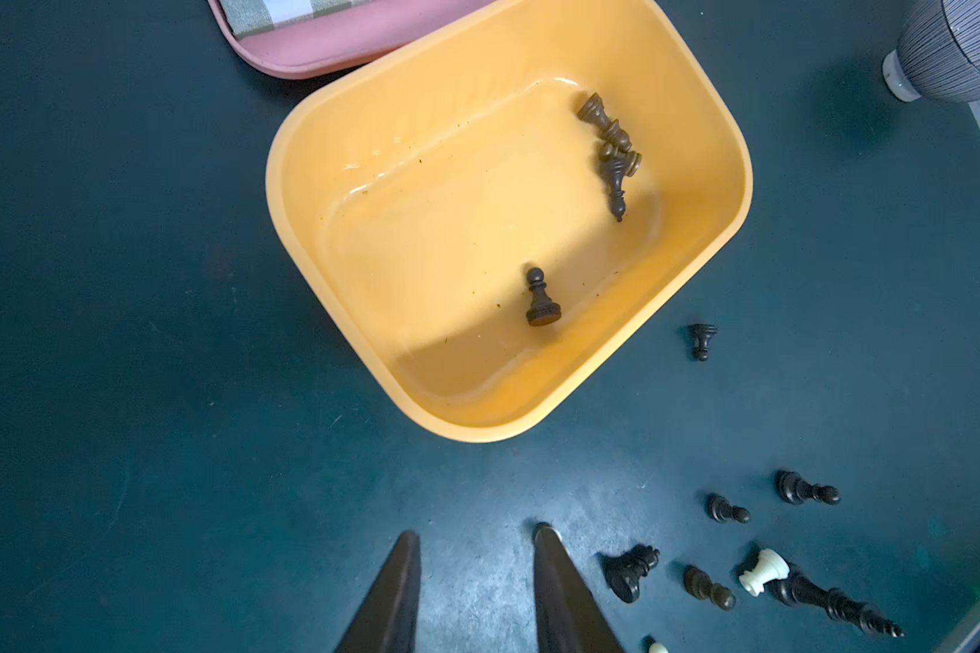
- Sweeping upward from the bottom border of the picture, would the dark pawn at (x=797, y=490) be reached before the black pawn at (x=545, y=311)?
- Yes.
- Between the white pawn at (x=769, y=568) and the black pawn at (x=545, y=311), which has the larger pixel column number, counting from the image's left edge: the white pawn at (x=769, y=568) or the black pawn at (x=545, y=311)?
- The white pawn.
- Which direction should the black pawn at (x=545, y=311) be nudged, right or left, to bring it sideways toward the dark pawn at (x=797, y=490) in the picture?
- Right.
